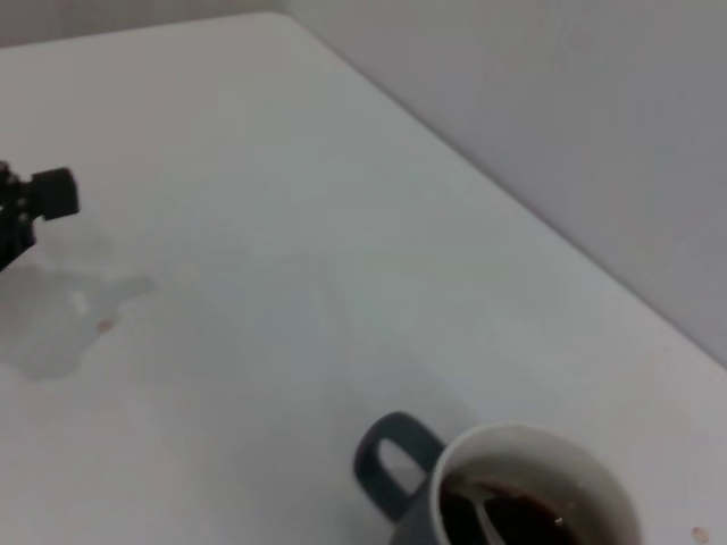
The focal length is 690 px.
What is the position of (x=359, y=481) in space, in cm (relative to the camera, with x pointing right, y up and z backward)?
(-0.6, -10.0, -33.2)

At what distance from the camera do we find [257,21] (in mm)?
669

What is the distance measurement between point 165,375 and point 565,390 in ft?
0.726

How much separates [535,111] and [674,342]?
17.8 centimetres

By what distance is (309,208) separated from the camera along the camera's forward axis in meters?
0.477

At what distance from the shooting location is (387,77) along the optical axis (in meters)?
0.600

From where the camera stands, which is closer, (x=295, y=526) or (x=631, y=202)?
(x=295, y=526)

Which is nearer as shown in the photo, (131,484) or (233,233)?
(131,484)

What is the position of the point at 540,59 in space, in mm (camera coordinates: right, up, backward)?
(112, 142, -458)

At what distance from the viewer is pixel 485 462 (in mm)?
273

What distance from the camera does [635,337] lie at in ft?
1.424

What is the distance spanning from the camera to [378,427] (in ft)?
1.157

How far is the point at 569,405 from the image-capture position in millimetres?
387

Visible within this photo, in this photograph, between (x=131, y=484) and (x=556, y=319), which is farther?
(x=556, y=319)

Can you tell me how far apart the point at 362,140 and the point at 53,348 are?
0.933ft

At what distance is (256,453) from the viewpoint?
336 mm

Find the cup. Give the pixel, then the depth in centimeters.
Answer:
(453,483), 27.1 centimeters

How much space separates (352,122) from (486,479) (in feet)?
1.183
